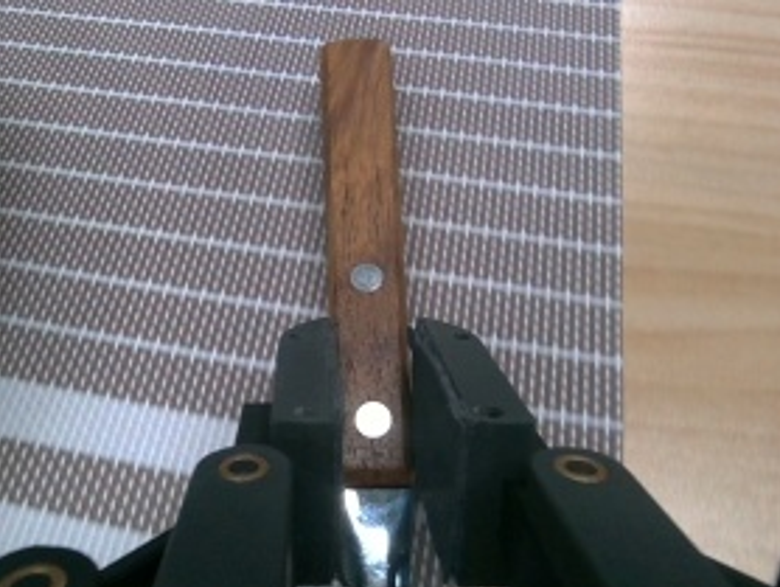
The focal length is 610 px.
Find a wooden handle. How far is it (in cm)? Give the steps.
Location: (366, 234)
Endpoints: (330, 264), (403, 262)
Size in pixels = √((403 − 330)² + (264 − 262)²) = 73 px
Actual size ≈ 1.2 cm
Depth = focal length × actual size ÷ size in pixels = 610 × 1.2 ÷ 73 = 10.0 cm
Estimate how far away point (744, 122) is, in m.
0.141
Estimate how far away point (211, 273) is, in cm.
12.8
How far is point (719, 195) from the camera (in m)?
0.133
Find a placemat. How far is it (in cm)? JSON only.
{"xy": [119, 273], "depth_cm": 12.8}
